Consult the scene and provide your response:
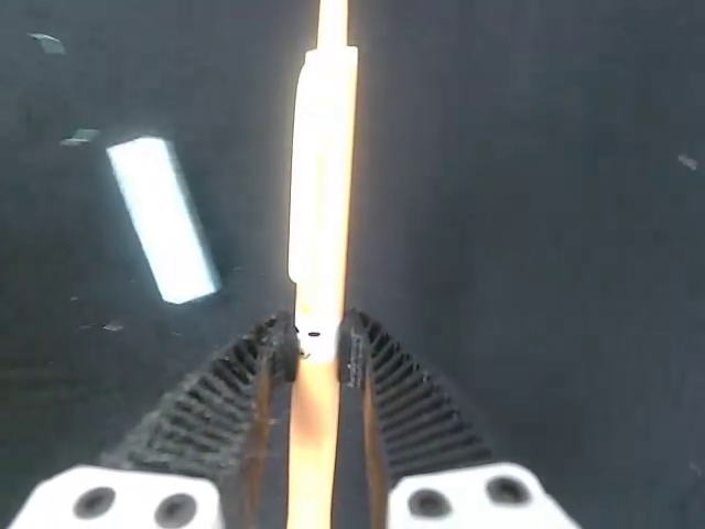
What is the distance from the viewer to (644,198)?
0.735 feet

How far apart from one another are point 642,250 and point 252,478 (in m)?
0.21

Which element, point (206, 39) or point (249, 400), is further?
point (206, 39)

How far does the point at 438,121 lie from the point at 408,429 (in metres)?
0.15

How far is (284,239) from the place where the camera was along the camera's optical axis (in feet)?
0.68

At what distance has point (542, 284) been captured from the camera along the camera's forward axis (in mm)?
223

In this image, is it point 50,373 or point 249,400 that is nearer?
point 249,400

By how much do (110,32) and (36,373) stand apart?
0.444 ft

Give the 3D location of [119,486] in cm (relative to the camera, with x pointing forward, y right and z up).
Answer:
(7.4, -3.3, -3.4)

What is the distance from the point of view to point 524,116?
0.698 ft

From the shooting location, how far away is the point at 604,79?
21.5 cm

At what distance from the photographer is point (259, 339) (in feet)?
0.39

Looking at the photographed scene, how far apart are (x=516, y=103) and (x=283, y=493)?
0.19 metres

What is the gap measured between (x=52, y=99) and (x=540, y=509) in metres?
0.20

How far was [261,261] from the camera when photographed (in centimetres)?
20.6

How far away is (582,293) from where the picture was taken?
0.740 feet

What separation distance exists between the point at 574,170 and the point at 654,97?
0.05 m

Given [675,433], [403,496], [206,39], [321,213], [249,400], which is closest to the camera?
[403,496]

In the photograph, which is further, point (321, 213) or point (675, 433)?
point (675, 433)

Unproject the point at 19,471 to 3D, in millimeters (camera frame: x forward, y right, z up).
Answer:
(202, -133, -87)

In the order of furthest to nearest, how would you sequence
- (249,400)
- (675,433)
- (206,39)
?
(675,433) → (206,39) → (249,400)

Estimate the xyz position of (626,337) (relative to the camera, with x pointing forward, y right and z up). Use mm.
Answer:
(231, 128, -37)

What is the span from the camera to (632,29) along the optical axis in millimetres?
214
